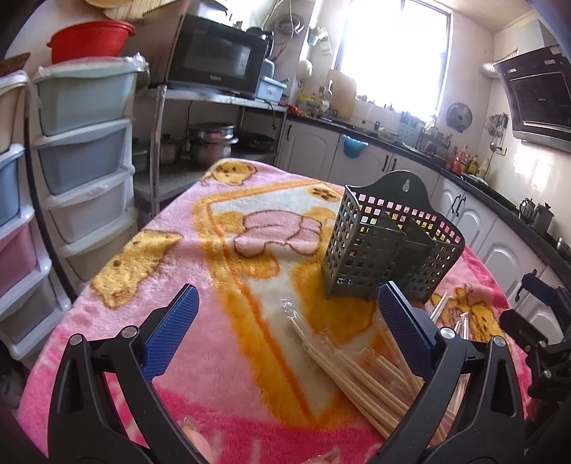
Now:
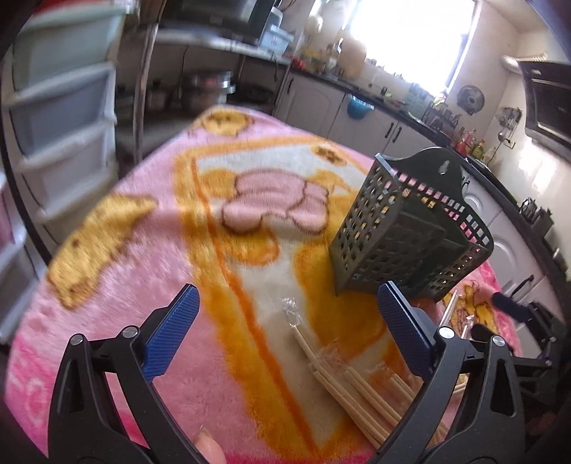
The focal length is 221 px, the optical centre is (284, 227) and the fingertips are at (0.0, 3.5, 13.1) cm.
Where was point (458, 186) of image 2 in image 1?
[425, 199]
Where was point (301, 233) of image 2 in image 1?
[297, 255]
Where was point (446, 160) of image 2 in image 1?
[407, 178]
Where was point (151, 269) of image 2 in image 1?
[181, 281]
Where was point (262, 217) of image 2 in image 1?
[265, 244]
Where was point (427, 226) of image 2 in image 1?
[391, 233]
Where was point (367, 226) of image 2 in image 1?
[342, 240]
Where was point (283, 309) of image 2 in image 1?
[282, 307]
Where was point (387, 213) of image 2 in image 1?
[353, 227]
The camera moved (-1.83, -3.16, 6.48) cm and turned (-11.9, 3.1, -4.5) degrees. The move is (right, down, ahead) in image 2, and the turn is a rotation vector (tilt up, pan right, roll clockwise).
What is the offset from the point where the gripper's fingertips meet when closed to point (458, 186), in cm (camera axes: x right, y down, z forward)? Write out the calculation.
Match in image 1: (425, 199)
Lens distortion: too large to triangulate
Depth ≈ 19.9 cm
Right of the camera ≈ 20.6 cm
Down from the camera ≈ -5.0 cm
Offset = (right, down, depth) − fingertips = (20.6, -5.0, 19.9) − (0.0, 3.5, 13.1) = (20.6, -8.5, 6.8) cm
Would closing now pinch that exact spot? no
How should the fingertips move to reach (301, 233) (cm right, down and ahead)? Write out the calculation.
Match in image 1: (297, 255)
Lens distortion: small
With the camera's turn undone = (297, 255) rotated by (11.9, -3.1, 4.5) degrees = (285, 209)
Shift in y = 209 − 233 = -24 px
Pixels from centre = 209 − 227 = -18 px
Depth = (focal length × move down − pixels from centre × move ahead) ÷ shift = (221 × (-3.16) − (-18) × 6.48) ÷ (-24) = (-698.36 − (-116.64)) ÷ (-24) = -581.72 ÷ (-24) = 24.2 cm
Right of the camera = (x − centre x) × depth ÷ focal length = (301 − 284) × 24.2 ÷ 221 = 1.9 cm
Down from the camera = (y − centre y) × depth ÷ focal length = (233 − 227) × 24.2 ÷ 221 = 0.7 cm
Offset = (right, down, depth) − fingertips = (1.9, 0.7, 24.2) − (0.0, 3.5, 13.1) = (1.9, -2.8, 11.1) cm
Would closing now pinch that exact spot? no
